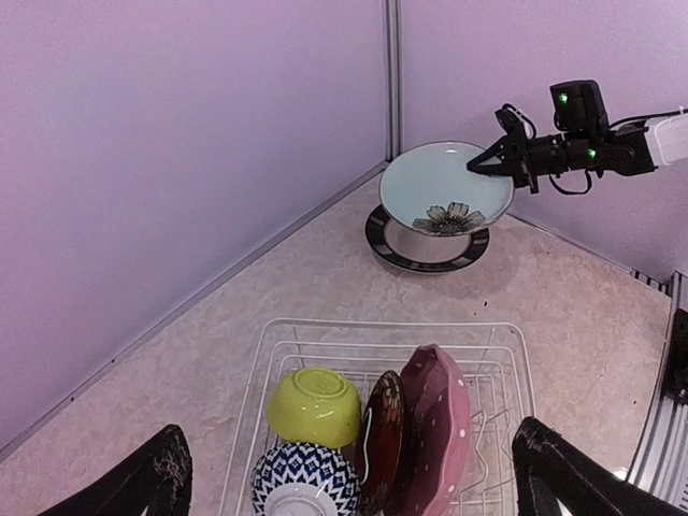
| claw tip to the lime green bowl near (314, 405) distance | 29.3cm |
| in-plane offset from the gripper's centerline to the pink plate near (435, 456) | right: 7.0cm, then down: 17.0cm |
| the pink plate near (435, 456) forward offset from the gripper tips along the approach axis | 10.9cm |
| gripper lateral delta to the dark red plate near (378, 445) | right: 3.2cm |
